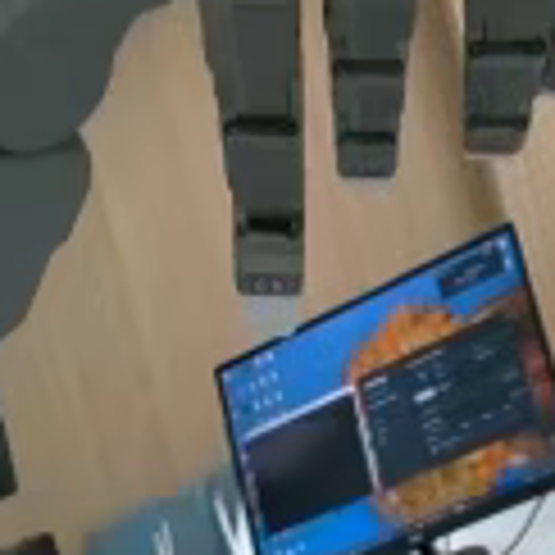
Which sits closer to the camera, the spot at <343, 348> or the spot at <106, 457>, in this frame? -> spot at <343, 348>
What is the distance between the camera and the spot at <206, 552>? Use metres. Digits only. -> 2.50
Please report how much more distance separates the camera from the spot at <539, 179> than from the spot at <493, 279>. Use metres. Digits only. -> 1.47
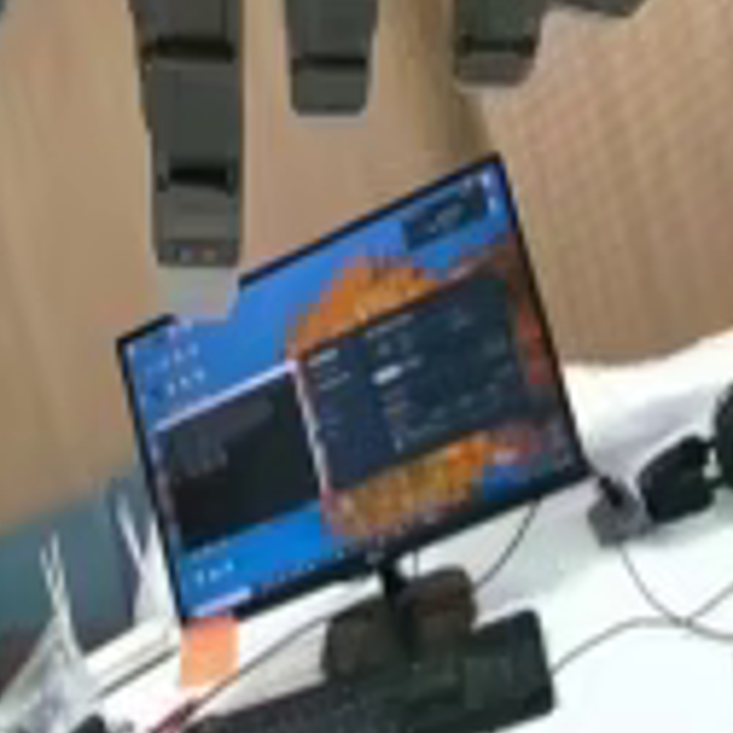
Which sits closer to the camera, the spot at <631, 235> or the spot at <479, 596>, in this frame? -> spot at <479, 596>
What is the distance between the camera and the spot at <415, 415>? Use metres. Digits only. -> 1.03
